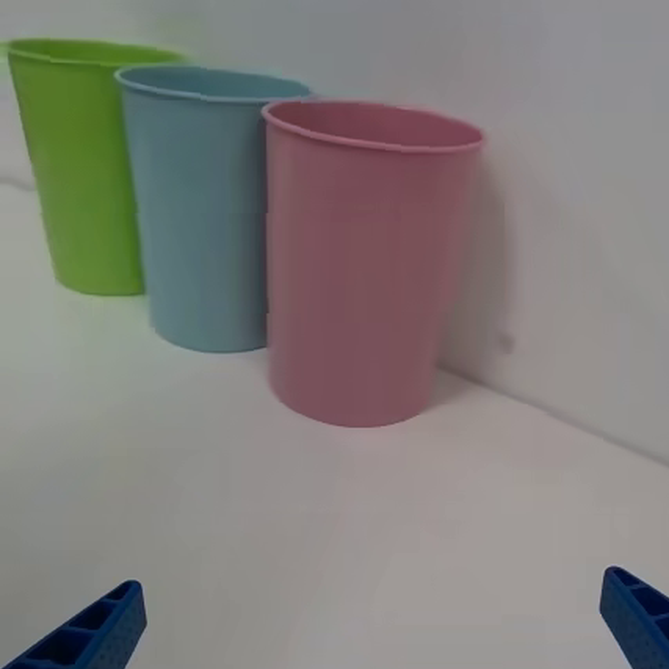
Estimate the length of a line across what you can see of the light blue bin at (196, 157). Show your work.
Real span ≈ 26.1 cm
Edges: (177, 344), (215, 69)
Span in pixels = √((215 - 177)² + (344 - 69)²) = 278 px
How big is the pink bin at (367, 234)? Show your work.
Real span ≈ 26.6 cm
Edges: (372, 104), (372, 425)
Span in pixels = 425 - 104 = 321 px
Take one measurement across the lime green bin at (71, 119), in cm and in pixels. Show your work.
Real span ≈ 25.8 cm
Edges: (68, 286), (95, 43)
Span in pixels = √((95 - 68)² + (286 - 43)²) = 244 px
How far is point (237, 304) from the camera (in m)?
0.555
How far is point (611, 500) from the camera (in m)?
0.468
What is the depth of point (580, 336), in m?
0.516
